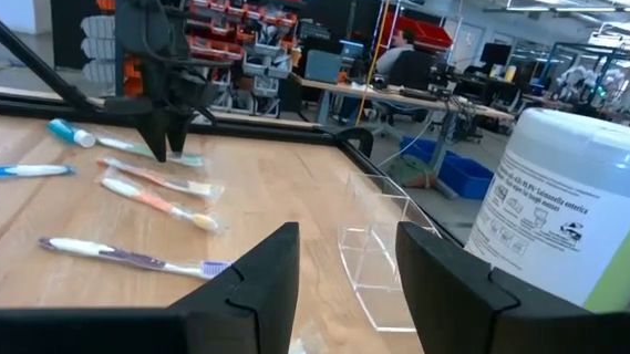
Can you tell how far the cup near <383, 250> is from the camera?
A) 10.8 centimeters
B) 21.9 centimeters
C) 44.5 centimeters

C) 44.5 centimeters

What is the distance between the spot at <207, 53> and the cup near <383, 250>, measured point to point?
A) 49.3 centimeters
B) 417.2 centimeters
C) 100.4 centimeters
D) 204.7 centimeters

D) 204.7 centimeters

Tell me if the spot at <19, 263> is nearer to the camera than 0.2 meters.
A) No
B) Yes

A) No

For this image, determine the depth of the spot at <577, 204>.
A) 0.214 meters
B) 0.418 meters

A) 0.214 meters

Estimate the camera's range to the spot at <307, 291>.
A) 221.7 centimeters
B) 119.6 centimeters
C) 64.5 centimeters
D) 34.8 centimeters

D) 34.8 centimeters

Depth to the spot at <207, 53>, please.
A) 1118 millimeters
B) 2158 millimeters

B) 2158 millimeters

